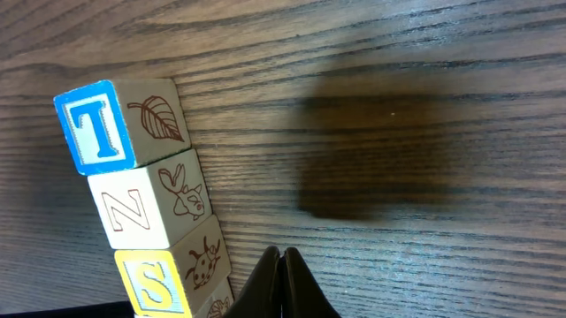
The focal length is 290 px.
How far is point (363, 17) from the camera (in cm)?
8.9
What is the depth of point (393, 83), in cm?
9.1
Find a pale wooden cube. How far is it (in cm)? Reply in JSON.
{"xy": [152, 201], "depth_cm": 9.8}
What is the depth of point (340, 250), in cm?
11.2
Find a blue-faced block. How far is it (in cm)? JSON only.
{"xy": [120, 114], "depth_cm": 9.2}
